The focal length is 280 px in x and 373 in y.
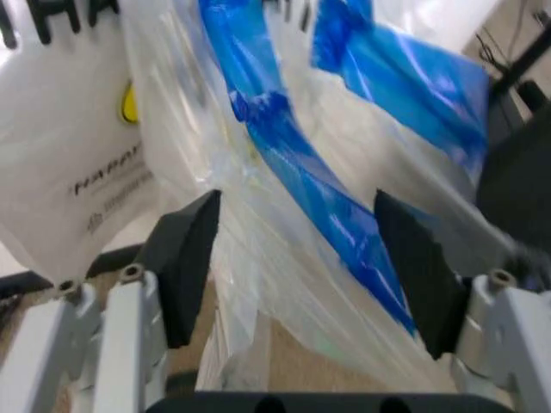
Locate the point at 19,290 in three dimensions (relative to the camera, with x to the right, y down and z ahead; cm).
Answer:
(-41.5, 9.9, 45.1)

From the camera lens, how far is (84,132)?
0.22 m

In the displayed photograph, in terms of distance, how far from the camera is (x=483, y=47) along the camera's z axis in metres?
1.33

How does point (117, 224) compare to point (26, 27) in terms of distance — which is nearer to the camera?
point (26, 27)

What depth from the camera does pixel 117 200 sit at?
0.31 m

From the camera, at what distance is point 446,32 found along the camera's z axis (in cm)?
42.5

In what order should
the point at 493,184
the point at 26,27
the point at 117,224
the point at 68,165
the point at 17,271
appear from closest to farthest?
1. the point at 26,27
2. the point at 68,165
3. the point at 117,224
4. the point at 17,271
5. the point at 493,184

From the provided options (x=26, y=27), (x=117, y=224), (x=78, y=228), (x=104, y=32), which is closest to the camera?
(x=26, y=27)

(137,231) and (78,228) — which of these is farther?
(137,231)

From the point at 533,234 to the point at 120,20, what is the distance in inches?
27.29

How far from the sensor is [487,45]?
134.4 cm

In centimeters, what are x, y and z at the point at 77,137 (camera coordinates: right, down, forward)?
(-15.6, -4.2, 21.9)

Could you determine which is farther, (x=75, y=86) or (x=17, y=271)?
(x=17, y=271)

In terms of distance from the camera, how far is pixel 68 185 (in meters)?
0.24

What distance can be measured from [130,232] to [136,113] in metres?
0.27

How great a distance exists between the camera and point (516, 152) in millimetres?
538

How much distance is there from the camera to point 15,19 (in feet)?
0.50

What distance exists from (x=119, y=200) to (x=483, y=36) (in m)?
1.74

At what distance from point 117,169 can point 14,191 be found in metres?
0.08

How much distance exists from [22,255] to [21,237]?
22 mm

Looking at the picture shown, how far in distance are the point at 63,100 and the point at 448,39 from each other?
20.00 inches

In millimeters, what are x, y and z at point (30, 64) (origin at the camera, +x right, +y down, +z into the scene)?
(-146, -65, 166)

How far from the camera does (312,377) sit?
0.56 metres
